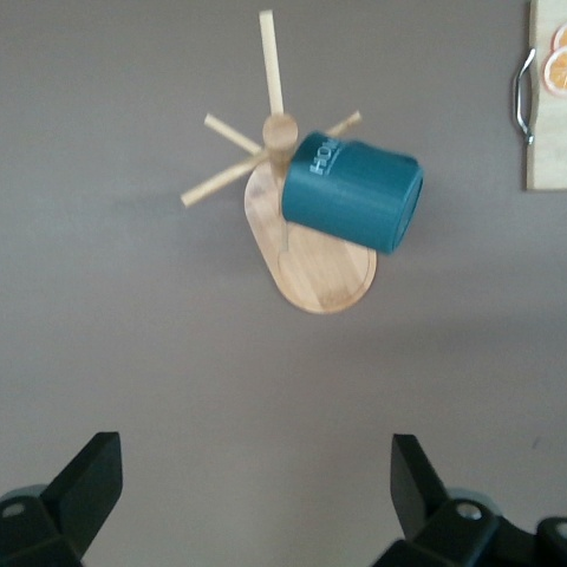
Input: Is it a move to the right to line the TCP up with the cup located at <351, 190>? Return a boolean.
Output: true
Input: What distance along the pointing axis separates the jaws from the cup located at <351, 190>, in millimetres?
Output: About 200 mm, forward only.
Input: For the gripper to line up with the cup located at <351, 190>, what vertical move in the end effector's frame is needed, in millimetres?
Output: A correction of 121 mm up.
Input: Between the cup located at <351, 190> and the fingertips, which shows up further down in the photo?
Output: The fingertips are further down in the photo.
